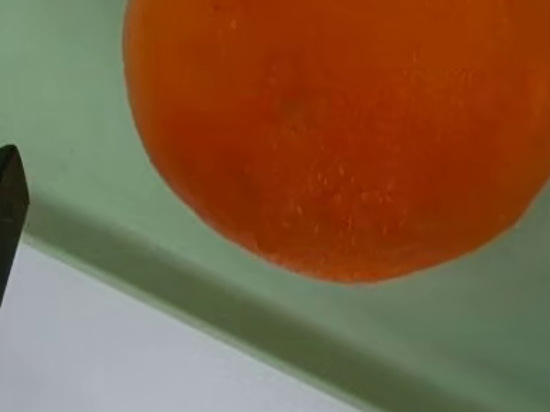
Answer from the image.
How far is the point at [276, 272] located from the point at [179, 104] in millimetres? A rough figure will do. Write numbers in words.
Eighty-six millimetres
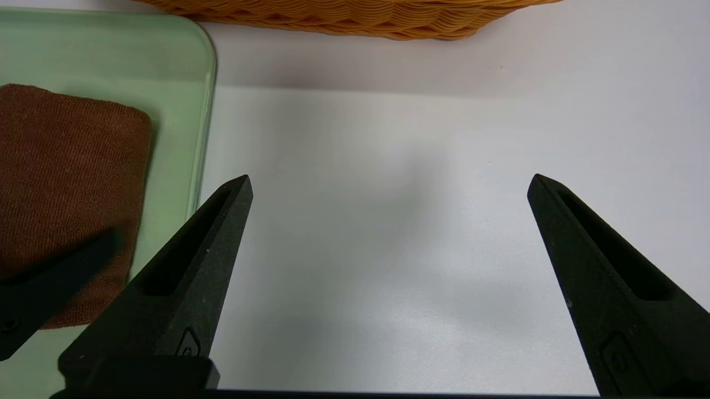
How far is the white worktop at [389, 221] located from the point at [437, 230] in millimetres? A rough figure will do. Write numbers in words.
Thirty-one millimetres
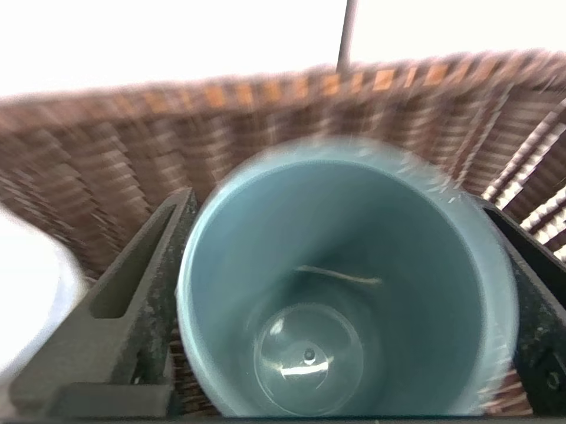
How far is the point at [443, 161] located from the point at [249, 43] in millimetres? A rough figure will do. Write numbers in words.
One hundred three millimetres
